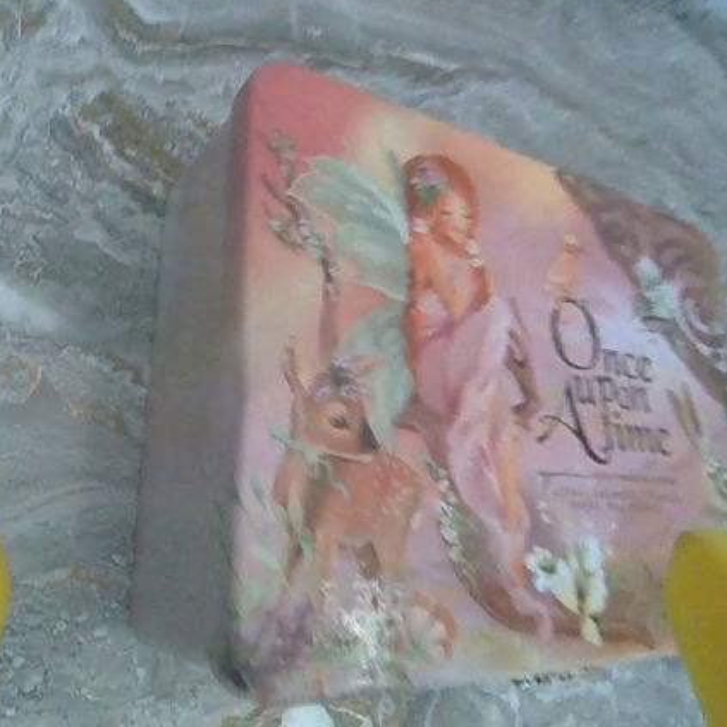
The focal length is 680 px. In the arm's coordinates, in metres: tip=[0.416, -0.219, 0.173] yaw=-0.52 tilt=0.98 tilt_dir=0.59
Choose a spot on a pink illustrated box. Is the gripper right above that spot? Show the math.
Pink illustrated box: pixel (447, 413)
Going straight down, the gripper lands at: (57, 574)
Error right in the image: about 0.087 m
Error up in the image: about 0.047 m
Image right, in the arm's axes = (cos(yaw), sin(yaw)) = (cos(-0.52), sin(-0.52)) = (0.868, -0.497)
Image up, in the arm's axes = (-sin(yaw), cos(yaw)) = (0.497, 0.868)
Move = error right * image right + error up * image up = 0.087 * (0.868, -0.497) + 0.047 * (0.497, 0.868) = (0.099, -0.002) m
Target = tip + move = (0.416, -0.219) + (0.099, -0.002) = (0.515, -0.221) m
Distance to move = sqrt(0.099^2 + (-0.002)^2) = 0.099 m
Lined up (within 0.02 m)? 0.099 >= 0.02, so no
